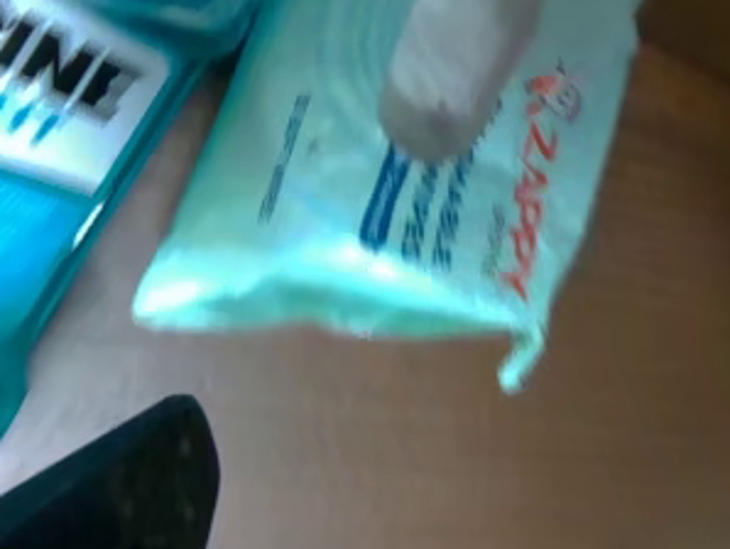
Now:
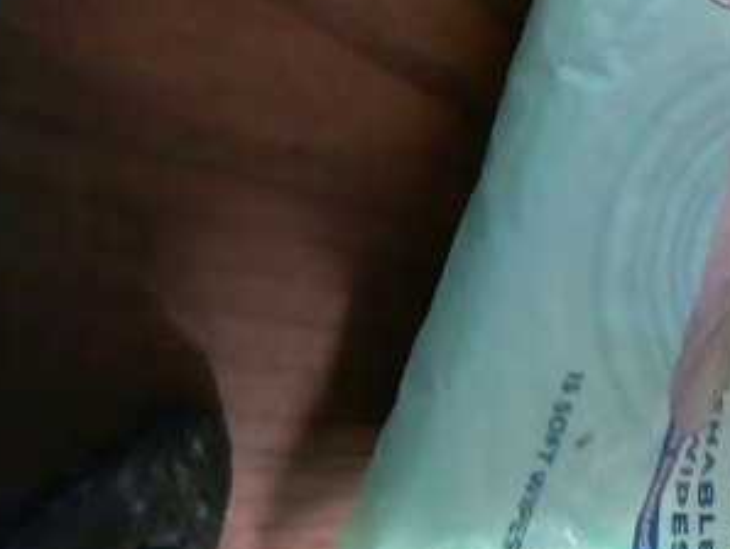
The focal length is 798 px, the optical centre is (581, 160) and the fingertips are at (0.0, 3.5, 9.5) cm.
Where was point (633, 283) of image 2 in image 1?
[349, 35]
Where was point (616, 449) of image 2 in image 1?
[339, 156]
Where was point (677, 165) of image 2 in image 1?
out of view
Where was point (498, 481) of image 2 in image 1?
[253, 169]
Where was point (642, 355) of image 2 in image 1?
[356, 89]
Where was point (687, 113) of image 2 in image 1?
out of view
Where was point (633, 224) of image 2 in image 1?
out of view
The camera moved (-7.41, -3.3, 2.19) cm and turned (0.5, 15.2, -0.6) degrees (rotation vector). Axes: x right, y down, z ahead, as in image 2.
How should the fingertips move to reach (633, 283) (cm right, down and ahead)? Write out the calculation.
Match in image 1: (349, 35)
Lens distortion: small
Without the rotation = (349, 35) rotated by (-0.5, -15.2, 0.6) degrees = (96, 23)
Shift in x = 96 − 633 = -537 px
Pixels from centre = 96 − 581 = -485 px
Depth = (focal length × move right − pixels from centre × move ahead) ÷ shift = (798 × (-7.41) − (-485) × 2.19) ÷ (-537) = (-5913.18 − (-1062.15)) ÷ (-537) = -4851.03 ÷ (-537) = 9.0 cm
Right of the camera = (x − centre x) × depth ÷ focal length = (633 − 581) × 9.0 ÷ 798 = 0.6 cm
Down from the camera = (y − centre y) × depth ÷ focal length = (283 − 160) × 9.0 ÷ 798 = 1.4 cm
Offset = (right, down, depth) − fingertips = (0.6, 1.4, 9.0) − (0.0, 3.5, 9.5) = (0.6, -2.1, -0.5) cm
Would the fingertips close on that exact spot? no
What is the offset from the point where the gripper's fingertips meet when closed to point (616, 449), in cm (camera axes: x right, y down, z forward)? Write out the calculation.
Match in image 1: (339, 156)
Lens distortion: small
Without the rotation = (339, 156) rotated by (-0.5, -15.2, 0.6) degrees = (81, 159)
Shift in x = 81 − 616 = -535 px
Pixels from centre = 81 − 581 = -500 px
Depth = (focal length × move right − pixels from centre × move ahead) ÷ shift = (798 × (-7.41) − (-500) × 2.19) ÷ (-535) = (-5913.18 − (-1095)) ÷ (-535) = -4818.18 ÷ (-535) = 9.0 cm
Right of the camera = (x − centre x) × depth ÷ focal length = (616 − 581) × 9.0 ÷ 798 = 0.4 cm
Down from the camera = (y − centre y) × depth ÷ focal length = (449 − 160) × 9.0 ÷ 798 = 3.3 cm
Offset = (right, down, depth) − fingertips = (0.4, 3.3, 9.0) − (0.0, 3.5, 9.5) = (0.4, -0.2, -0.5) cm
Would the fingertips close on that exact spot? yes
